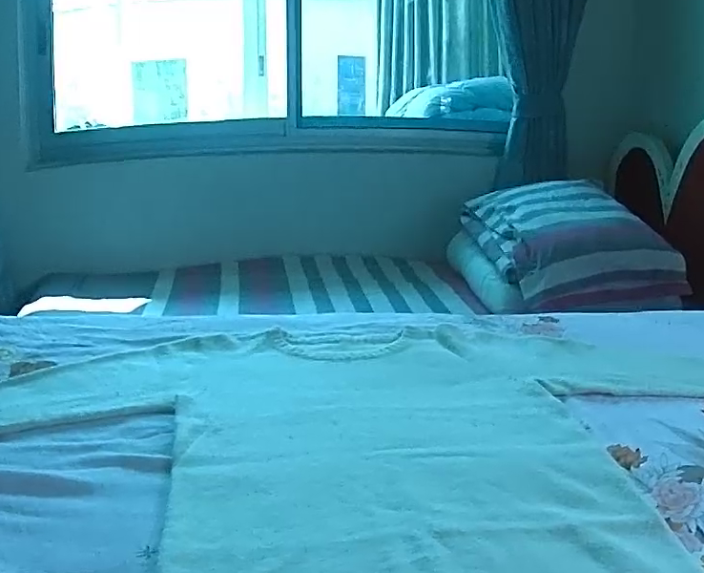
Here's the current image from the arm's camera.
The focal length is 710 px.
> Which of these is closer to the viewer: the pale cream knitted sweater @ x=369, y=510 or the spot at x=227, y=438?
the pale cream knitted sweater @ x=369, y=510
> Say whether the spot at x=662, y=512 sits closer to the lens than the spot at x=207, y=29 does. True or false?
true
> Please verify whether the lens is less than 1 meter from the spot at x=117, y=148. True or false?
false
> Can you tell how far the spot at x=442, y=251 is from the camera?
2.50 meters
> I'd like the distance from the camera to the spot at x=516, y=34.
2.27 meters
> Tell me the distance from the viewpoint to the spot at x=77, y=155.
2.25 meters
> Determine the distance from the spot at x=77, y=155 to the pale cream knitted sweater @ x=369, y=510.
2.07 meters
